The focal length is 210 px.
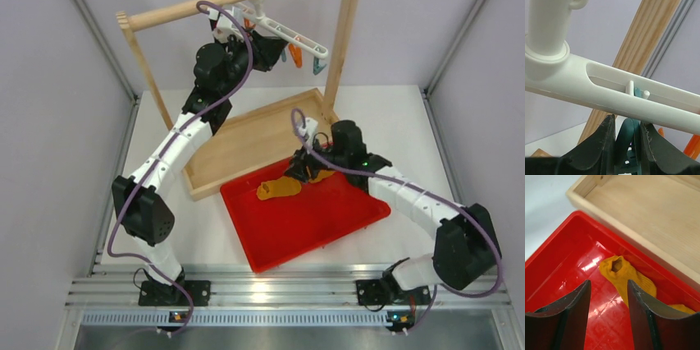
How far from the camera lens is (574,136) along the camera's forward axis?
69.4 cm

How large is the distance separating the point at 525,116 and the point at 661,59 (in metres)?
0.513

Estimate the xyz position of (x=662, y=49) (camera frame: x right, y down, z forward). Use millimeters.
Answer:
(186, -141, 773)

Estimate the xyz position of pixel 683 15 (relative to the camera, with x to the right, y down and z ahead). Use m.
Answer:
(0.240, -0.244, 0.706)

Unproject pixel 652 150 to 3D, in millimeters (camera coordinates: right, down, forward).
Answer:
(16, 25, 83)

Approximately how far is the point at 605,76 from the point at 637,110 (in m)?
0.026

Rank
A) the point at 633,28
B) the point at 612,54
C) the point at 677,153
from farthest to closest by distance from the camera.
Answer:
the point at 612,54 → the point at 633,28 → the point at 677,153

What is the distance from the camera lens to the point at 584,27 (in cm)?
48.5

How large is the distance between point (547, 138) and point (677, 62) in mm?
509

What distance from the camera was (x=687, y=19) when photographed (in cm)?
70.8

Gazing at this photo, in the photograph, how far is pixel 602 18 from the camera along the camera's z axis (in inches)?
19.78

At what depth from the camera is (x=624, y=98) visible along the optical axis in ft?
0.360

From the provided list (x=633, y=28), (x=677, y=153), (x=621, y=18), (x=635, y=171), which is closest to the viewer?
(x=677, y=153)

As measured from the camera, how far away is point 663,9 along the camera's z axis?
284 mm

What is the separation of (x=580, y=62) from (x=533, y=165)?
77mm

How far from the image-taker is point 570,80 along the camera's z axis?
0.103 meters

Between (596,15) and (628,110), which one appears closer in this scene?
(628,110)

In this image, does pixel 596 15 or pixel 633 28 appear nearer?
pixel 633 28

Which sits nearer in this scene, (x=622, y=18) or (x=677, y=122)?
(x=677, y=122)

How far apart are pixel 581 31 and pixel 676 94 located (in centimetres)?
39.4

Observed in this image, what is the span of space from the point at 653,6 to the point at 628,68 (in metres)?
0.098

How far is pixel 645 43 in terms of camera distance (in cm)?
31.2

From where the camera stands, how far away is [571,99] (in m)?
0.107
